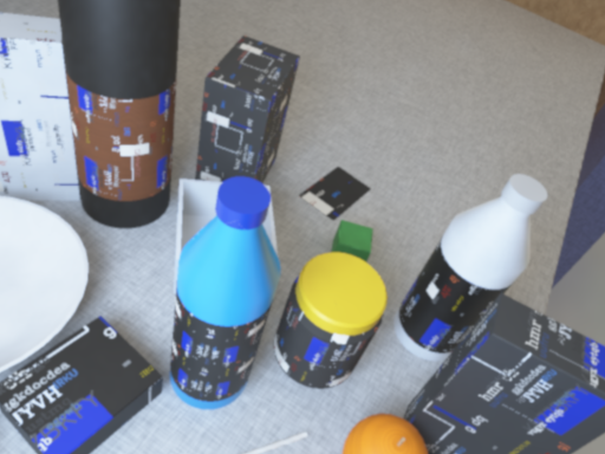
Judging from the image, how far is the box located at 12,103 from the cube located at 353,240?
33.2 cm
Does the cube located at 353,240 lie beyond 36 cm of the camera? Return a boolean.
True
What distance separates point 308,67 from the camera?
82.2 cm
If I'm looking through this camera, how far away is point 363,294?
40.1 cm
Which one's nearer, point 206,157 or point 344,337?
Point 344,337
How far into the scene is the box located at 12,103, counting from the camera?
44.0 cm
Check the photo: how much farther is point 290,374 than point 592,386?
14.5 cm
